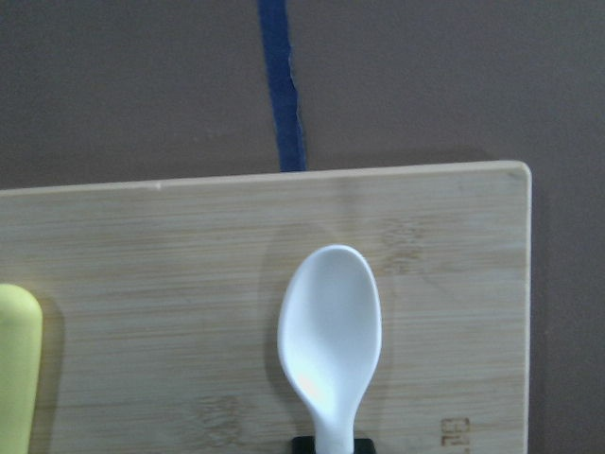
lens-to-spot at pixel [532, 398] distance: 16.6 cm
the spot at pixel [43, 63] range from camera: 14.9 cm
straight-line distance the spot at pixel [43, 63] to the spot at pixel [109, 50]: 2.3 cm
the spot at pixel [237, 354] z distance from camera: 14.6 cm
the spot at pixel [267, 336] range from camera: 14.6 cm
